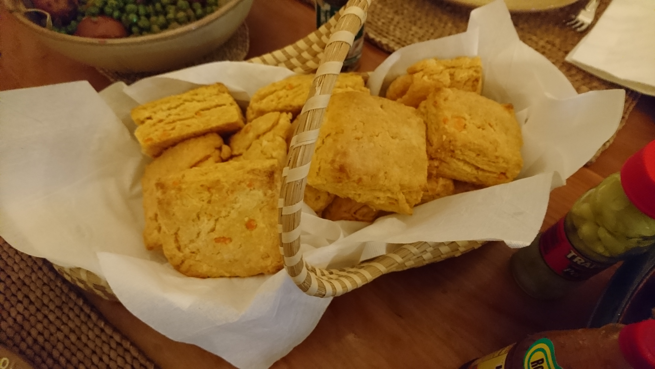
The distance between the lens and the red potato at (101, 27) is 33.4cm.
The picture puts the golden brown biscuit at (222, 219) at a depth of 28.1cm.
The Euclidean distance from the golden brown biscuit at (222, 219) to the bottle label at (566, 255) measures 21.0cm.
